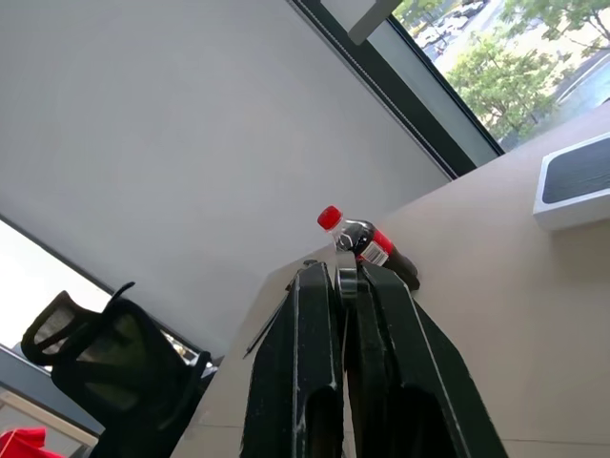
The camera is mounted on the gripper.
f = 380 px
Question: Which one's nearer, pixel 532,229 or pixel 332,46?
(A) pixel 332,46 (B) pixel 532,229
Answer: B

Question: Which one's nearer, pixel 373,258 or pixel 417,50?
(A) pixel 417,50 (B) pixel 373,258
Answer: B

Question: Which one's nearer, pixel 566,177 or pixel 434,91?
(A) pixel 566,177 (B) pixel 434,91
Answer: A

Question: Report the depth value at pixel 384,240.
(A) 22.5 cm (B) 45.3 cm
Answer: B

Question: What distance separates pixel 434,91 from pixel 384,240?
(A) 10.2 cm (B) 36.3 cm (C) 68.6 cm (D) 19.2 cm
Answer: C

